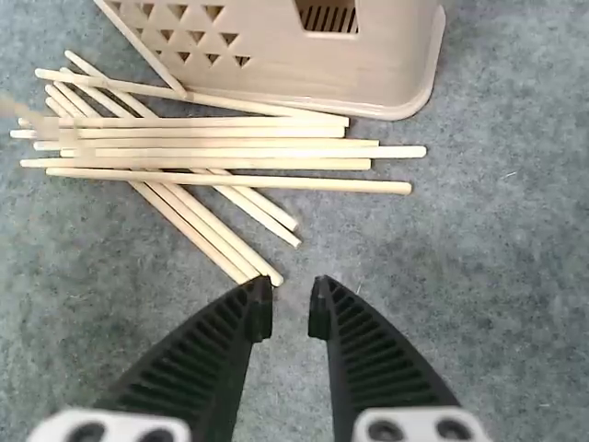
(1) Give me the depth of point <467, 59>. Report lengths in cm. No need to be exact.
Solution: about 21 centimetres
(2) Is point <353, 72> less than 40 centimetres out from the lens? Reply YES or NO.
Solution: YES
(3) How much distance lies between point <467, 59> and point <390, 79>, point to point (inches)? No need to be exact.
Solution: about 2 inches
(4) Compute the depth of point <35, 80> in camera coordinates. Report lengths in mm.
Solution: about 279 millimetres
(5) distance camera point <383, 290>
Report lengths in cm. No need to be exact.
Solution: about 19 centimetres
